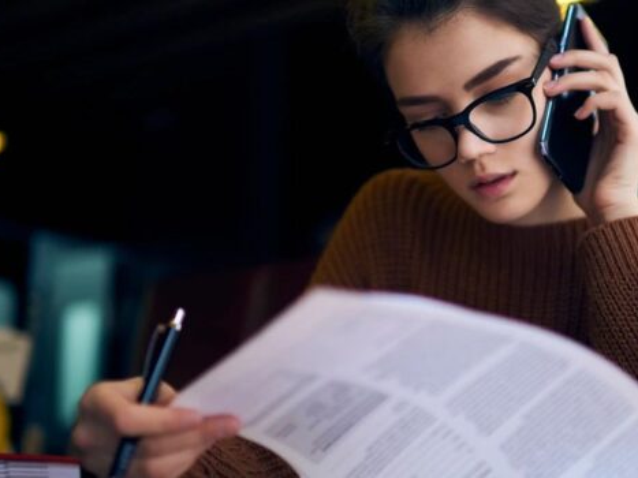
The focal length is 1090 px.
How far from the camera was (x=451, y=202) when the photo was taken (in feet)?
4.31

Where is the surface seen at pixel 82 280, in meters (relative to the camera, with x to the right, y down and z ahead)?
(-1.24, 0.22, 5.92)

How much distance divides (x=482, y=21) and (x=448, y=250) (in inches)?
13.0

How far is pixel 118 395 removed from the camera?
2.27 ft

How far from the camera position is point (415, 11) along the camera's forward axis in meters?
1.07

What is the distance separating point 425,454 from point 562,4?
618mm

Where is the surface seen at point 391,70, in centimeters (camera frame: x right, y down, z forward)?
(7, -17, 110)

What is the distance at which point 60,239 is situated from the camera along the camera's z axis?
583cm

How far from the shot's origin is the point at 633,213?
0.97 m

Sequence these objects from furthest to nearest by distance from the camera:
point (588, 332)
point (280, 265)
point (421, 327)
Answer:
point (280, 265)
point (588, 332)
point (421, 327)

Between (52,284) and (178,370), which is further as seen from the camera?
(52,284)

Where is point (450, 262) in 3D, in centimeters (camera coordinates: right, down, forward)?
(15, 3, 127)

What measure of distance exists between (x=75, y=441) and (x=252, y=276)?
3.57 feet

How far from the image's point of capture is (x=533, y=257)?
1.20 metres

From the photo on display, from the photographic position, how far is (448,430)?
65cm

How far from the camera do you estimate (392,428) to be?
658mm

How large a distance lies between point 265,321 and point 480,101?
838 mm

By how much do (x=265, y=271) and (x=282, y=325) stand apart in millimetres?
1158

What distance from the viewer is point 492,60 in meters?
1.02

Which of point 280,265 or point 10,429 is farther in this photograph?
point 10,429

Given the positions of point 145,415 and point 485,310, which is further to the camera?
point 485,310

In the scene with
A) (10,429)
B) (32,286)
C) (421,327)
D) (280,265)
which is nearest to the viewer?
(421,327)

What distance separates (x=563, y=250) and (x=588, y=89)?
234 millimetres
